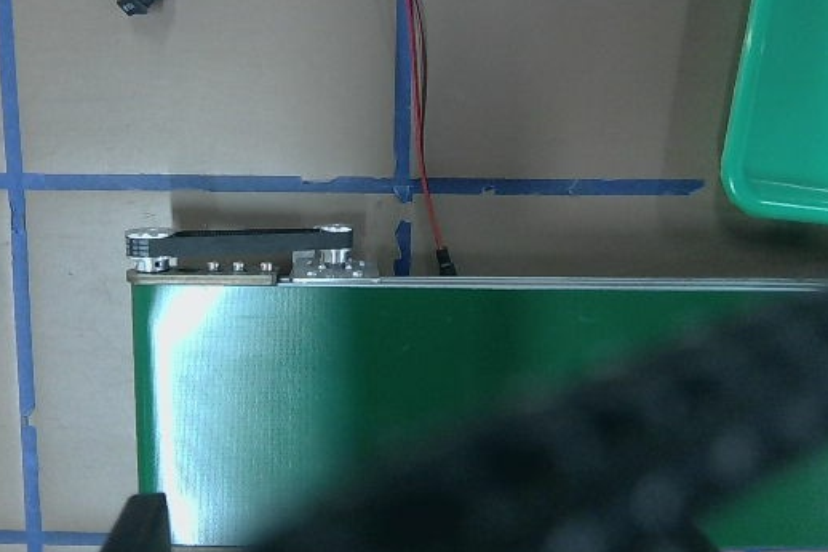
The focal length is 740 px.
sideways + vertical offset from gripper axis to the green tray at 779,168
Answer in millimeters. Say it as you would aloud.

two hundred fifty-nine millimetres right; sixty-seven millimetres up

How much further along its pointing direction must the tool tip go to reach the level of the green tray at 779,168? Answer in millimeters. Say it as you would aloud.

three hundred three millimetres

